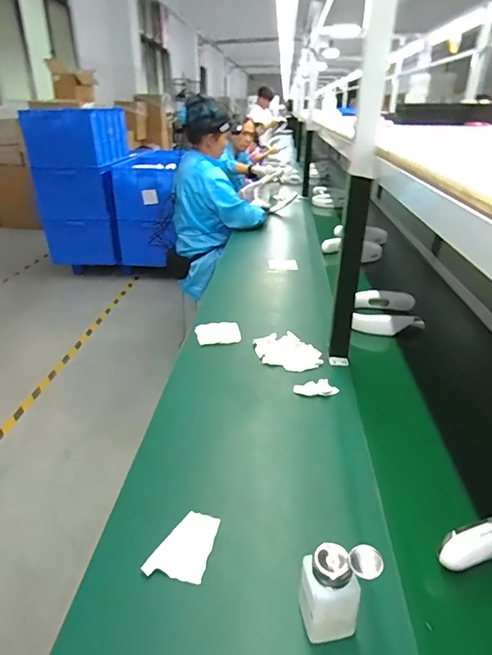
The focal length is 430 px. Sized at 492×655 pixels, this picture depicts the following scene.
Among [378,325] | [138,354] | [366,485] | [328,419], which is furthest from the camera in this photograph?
[138,354]

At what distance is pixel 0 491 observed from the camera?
1584mm

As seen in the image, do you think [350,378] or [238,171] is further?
[238,171]

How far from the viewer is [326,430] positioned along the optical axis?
30.62 inches

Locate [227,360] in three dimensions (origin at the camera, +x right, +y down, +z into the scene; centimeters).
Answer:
(-4.3, 7.6, 98.1)

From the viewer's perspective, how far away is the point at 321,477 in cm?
68.6

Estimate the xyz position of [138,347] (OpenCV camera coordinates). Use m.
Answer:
(-0.600, 0.109, 2.400)

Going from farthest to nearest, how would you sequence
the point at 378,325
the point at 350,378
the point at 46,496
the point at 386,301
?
the point at 46,496 > the point at 386,301 > the point at 378,325 > the point at 350,378

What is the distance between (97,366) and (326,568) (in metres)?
2.049

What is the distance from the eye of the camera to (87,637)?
46.7 centimetres

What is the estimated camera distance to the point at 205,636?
1.553 ft

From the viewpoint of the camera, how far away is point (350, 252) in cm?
86.8

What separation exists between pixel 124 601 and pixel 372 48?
88.0 centimetres

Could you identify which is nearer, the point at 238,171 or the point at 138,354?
the point at 138,354

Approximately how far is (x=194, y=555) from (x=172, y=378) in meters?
0.420

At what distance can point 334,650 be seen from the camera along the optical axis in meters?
0.455

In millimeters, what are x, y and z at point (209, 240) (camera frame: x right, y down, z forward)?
(-175, -420, 2079)

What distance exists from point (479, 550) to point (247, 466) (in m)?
0.347

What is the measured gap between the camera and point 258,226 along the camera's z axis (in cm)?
198.9

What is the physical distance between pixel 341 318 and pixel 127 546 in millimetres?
615

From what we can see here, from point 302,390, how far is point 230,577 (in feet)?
1.327

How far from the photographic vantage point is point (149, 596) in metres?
0.508
